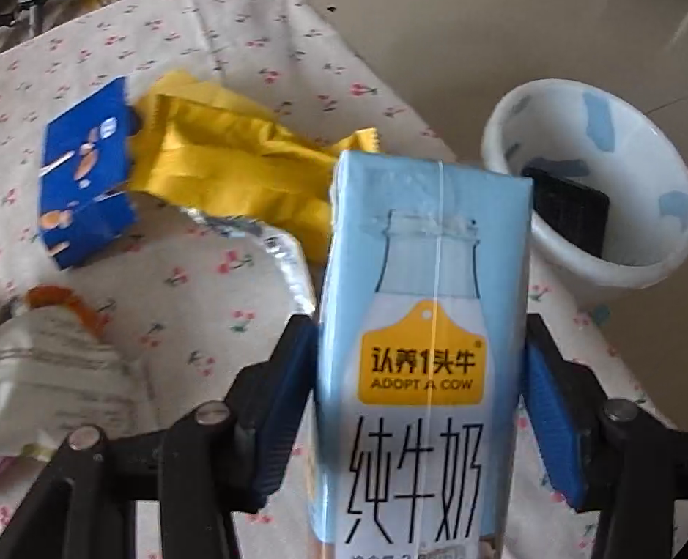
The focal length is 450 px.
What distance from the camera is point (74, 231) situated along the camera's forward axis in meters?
0.211

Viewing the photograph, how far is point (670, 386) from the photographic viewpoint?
1.735 feet

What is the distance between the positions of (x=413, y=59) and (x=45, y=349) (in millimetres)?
782

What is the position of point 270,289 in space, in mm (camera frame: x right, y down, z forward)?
(-37, 5, 226)

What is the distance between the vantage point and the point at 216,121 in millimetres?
214

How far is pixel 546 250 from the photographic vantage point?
0.842 ft

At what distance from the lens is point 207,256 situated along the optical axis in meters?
0.232

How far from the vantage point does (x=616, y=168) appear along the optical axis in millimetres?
360

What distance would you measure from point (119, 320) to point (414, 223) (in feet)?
0.599

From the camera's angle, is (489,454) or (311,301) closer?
(489,454)

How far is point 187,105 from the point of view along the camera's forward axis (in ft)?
0.692

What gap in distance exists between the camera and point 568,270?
259mm

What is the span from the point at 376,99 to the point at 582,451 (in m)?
0.272

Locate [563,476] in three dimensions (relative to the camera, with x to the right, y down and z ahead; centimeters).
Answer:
(3.9, 3.8, 7.1)

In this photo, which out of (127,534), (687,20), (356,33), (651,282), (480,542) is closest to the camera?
(127,534)

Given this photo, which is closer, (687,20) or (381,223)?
(381,223)

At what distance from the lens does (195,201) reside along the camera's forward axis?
8.03 inches

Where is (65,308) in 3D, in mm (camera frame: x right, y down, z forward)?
(-139, 19, 194)

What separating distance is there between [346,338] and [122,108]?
21.2cm

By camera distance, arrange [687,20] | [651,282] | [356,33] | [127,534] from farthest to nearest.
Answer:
[687,20]
[356,33]
[651,282]
[127,534]

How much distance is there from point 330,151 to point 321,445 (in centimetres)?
16.3

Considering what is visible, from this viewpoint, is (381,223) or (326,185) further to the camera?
(326,185)
